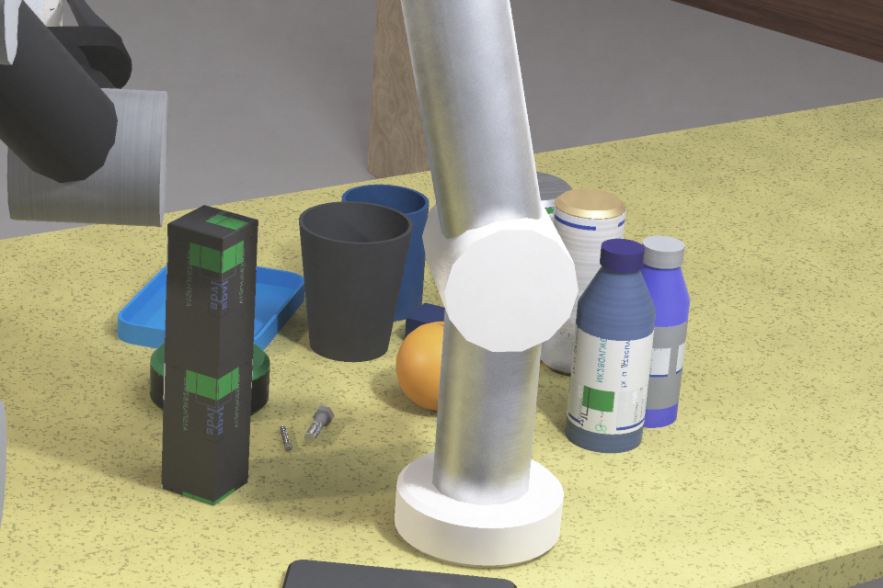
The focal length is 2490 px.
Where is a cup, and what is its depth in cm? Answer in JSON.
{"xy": [352, 277], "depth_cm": 182.4}
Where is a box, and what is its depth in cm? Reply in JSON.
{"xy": [209, 353], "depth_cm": 160.0}
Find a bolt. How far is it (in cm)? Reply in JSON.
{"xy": [319, 423], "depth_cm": 174.2}
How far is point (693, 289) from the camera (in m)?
2.034
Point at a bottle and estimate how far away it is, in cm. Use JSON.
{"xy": [612, 354], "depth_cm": 172.0}
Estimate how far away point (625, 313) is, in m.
1.711
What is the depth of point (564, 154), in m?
2.313
